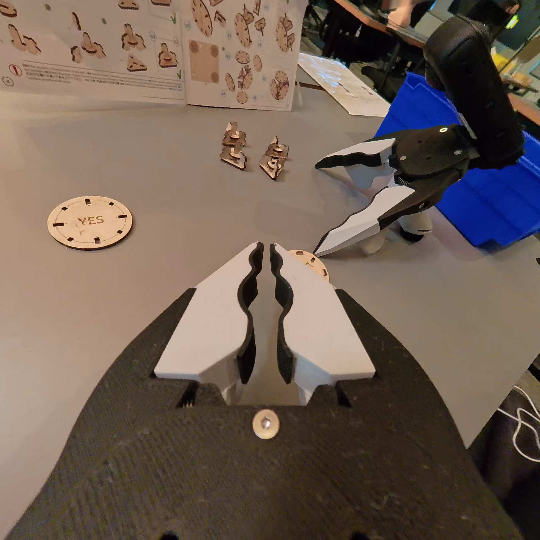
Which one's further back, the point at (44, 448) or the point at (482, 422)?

The point at (482, 422).

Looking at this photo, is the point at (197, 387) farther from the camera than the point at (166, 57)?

No.

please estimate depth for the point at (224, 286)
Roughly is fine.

About 10 centimetres.

